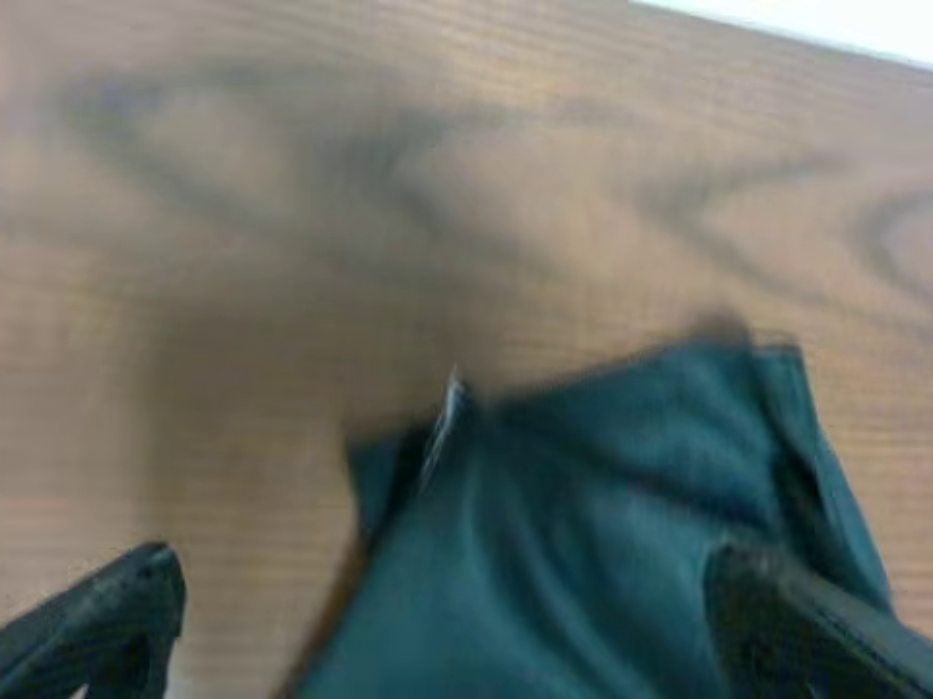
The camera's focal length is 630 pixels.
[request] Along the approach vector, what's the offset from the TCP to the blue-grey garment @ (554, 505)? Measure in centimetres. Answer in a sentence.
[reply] Only counting the approach direction, the blue-grey garment @ (554, 505) is forward of the fingertip plane by 8.3 centimetres.
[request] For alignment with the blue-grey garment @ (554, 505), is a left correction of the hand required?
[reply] no
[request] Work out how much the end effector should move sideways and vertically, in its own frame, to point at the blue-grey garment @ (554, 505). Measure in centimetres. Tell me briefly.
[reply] Shift 3.4 centimetres right and 5.6 centimetres down.
